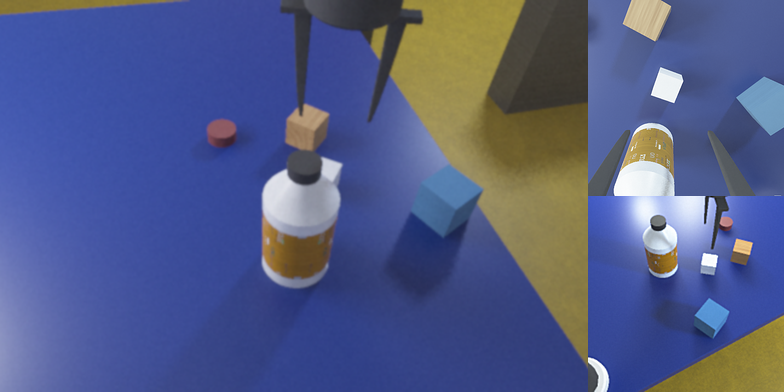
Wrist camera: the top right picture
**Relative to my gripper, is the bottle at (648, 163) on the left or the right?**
Left

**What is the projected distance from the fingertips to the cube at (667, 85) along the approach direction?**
8.2cm

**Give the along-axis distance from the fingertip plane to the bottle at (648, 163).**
2.6cm

